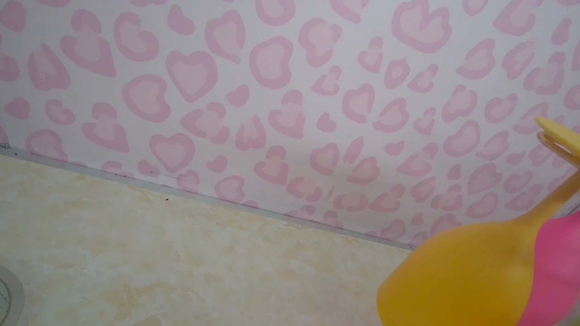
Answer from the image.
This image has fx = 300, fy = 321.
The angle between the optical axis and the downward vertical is 62 deg.
